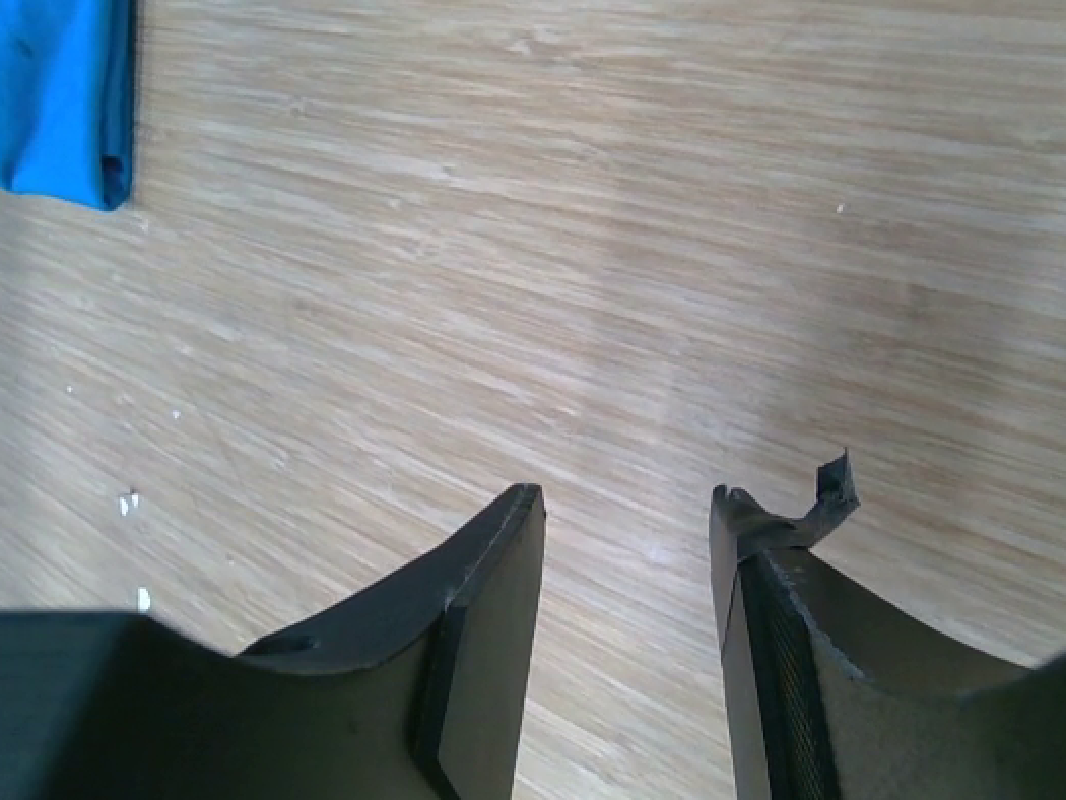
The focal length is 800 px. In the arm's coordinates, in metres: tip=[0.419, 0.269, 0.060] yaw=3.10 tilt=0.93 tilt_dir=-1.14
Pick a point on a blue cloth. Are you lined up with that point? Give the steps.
Blue cloth: pixel (59, 98)
Spot straight below the gripper: (721, 478)
Error right in the image ≈ -0.254 m
Error up in the image ≈ 0.120 m
Image right, in the arm's axes = (cos(yaw), sin(yaw)) = (cos(3.10), sin(3.10)) = (-0.999, 0.042)
Image up, in the arm's axes = (-sin(yaw), cos(yaw)) = (-0.042, -0.999)
Move = error right × image right + error up × image up = -0.254 × (-0.999, 0.042) + 0.120 × (-0.042, -0.999) = (0.249, -0.131) m
Target = tip + move = (0.419, 0.269) + (0.249, -0.131) = (0.668, 0.138) m
Distance to move = √(0.249² + (-0.131)²) = 0.281 m
Lined up (within 0.02 m)? 0.281 ≥ 0.02, so no
